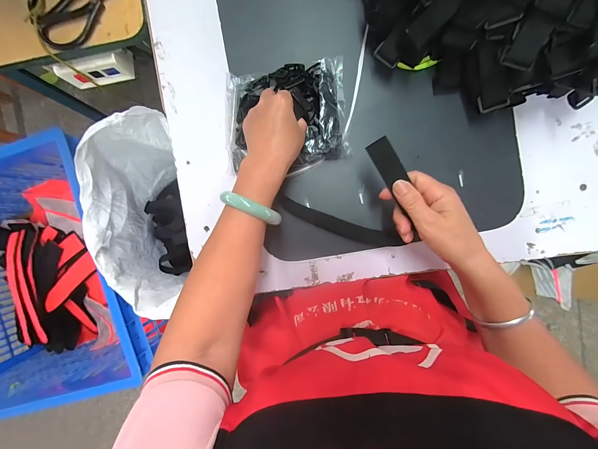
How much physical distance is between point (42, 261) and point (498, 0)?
134.1 centimetres

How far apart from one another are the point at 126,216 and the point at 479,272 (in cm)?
64.6

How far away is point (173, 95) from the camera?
40.5 cm

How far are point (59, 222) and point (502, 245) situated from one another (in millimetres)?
1297

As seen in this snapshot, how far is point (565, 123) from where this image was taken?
1.162 ft

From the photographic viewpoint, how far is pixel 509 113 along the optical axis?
0.36 meters

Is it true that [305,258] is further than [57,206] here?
No

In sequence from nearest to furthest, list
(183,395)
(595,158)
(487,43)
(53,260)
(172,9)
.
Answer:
(183,395)
(487,43)
(595,158)
(172,9)
(53,260)

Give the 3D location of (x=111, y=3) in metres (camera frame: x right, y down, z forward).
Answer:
(-0.280, -0.330, 0.394)

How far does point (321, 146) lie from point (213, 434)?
1.075 ft

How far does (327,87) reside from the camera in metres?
0.36

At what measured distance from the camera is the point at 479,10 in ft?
0.90

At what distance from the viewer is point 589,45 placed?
250mm

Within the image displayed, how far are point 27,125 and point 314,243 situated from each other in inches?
60.78

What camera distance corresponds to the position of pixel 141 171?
61.1cm

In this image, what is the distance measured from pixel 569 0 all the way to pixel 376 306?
356 mm

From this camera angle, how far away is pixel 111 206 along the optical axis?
53.8 cm

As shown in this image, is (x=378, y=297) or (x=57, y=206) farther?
(x=57, y=206)

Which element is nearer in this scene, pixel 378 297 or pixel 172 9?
pixel 378 297

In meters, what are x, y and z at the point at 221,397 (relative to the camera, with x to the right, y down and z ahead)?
(-0.063, 0.141, 0.214)

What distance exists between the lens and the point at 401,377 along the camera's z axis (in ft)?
0.59

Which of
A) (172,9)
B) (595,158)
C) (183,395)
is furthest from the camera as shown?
(172,9)

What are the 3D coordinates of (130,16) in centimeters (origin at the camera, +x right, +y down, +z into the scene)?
(-25.3, -31.2, 39.5)
